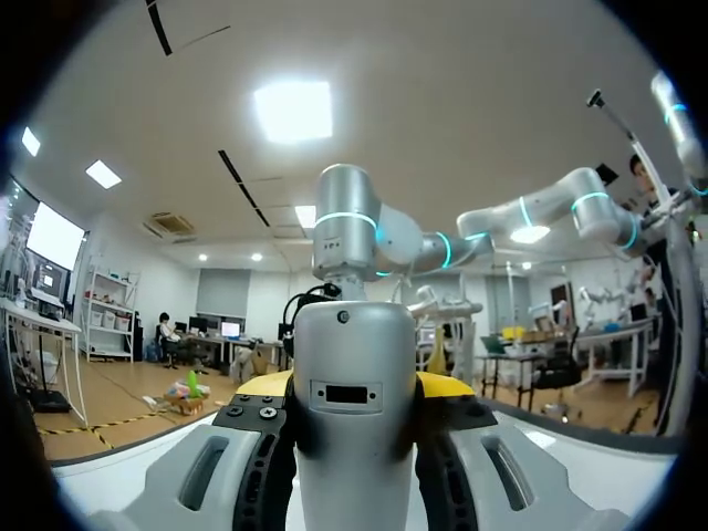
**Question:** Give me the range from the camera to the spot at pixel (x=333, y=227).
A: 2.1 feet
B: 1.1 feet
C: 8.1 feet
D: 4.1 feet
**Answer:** B

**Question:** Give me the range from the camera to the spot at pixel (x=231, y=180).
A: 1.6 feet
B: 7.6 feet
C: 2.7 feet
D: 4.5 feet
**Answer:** B

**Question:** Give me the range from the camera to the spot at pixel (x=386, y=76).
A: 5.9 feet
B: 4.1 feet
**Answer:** B

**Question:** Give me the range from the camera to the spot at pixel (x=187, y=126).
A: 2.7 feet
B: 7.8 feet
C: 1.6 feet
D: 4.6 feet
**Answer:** D

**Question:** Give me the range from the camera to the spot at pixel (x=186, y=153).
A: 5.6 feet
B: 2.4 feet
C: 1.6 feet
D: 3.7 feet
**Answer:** A

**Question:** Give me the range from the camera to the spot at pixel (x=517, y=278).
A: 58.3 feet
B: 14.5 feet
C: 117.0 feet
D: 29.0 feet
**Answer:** B

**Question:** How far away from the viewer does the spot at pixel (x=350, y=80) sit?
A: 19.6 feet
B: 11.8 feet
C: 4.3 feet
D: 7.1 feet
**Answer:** C

